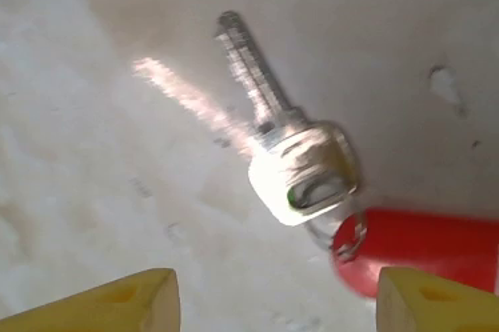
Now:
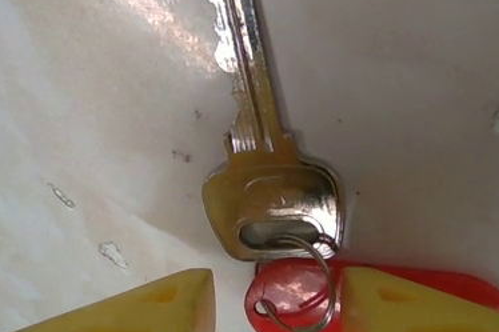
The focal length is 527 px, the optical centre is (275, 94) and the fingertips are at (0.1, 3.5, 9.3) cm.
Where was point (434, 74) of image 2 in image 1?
[382, 54]
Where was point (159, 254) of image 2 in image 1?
[212, 230]
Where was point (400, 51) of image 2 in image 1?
[356, 41]
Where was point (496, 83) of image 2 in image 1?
[424, 54]
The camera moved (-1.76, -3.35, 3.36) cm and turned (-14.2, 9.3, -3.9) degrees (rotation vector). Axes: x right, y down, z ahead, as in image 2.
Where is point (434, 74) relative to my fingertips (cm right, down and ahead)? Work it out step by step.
In image 1: (382, 54)
Lens distortion: small
Without the rotation = (382, 54) rotated by (14.2, -9.3, 3.9) degrees = (305, -76)
Shift in y = -76 - 74 = -150 px
Pixels from centre = -76 - 94 = -170 px
Depth = (focal length × move down - pixels from centre × move ahead) / shift = (527 × (-3.35) - (-170) × 3.36) / (-150) = (-1765.45 - (-571.2)) / (-150) = -1194.25 / (-150) = 8.0 cm
Right of the camera = (x - centre x) × depth / focal length = (434 - 275) × 8.0 / 527 = 2.4 cm
Down from the camera = (y - centre y) × depth / focal length = (74 - 94) × 8.0 / 527 = -0.3 cm
Offset = (right, down, depth) - fingertips = (2.4, -0.3, 8.0) - (0.1, 3.5, 9.3) = (2.3, -3.8, -1.3) cm
Is that point where the fingertips would close? no
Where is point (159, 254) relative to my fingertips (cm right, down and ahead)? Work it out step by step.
In image 1: (212, 230)
Lens distortion: small
Without the rotation = (212, 230) rotated by (14.2, -9.3, 3.9) degrees = (121, 91)
Shift in y = 91 - 254 = -163 px
Pixels from centre = 91 - 94 = -3 px
Depth = (focal length × move down - pixels from centre × move ahead) / shift = (527 × (-3.35) - (-3) × 3.36) / (-163) = (-1765.45 - (-10.08)) / (-163) = -1755.37 / (-163) = 10.8 cm
Right of the camera = (x - centre x) × depth / focal length = (159 - 275) × 10.8 / 527 = -2.4 cm
Down from the camera = (y - centre y) × depth / focal length = (254 - 94) × 10.8 / 527 = 3.3 cm
Offset = (right, down, depth) - fingertips = (-2.4, 3.3, 10.8) - (0.1, 3.5, 9.3) = (-2.5, -0.2, 1.5) cm
Is that point where the fingertips would close? maybe
